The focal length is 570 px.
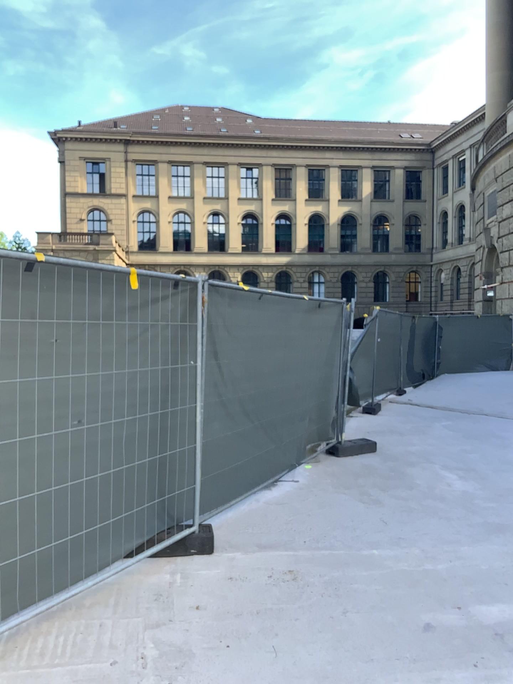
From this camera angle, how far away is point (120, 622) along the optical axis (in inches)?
122

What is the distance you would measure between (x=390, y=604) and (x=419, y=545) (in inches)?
39.0

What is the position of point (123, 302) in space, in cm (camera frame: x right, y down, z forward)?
(-84, -21, 362)

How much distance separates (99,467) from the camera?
3764 millimetres

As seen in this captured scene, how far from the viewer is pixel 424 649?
2.93 m

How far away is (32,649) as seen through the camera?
9.25 feet

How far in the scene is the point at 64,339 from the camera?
10.9 ft

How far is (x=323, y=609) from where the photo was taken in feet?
10.9

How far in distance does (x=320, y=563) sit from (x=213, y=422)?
1.42 metres

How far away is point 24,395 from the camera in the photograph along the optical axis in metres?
3.15

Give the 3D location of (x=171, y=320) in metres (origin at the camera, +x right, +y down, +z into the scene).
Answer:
(-0.61, -0.10, 4.13)

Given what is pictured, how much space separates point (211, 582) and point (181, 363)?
1577 millimetres

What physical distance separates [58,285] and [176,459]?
6.02 feet

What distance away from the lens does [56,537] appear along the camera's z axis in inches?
133

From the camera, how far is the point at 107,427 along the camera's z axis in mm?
3791

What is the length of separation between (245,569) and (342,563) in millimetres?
675

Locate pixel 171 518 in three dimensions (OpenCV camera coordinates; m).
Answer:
(-0.64, 1.39, 4.33)
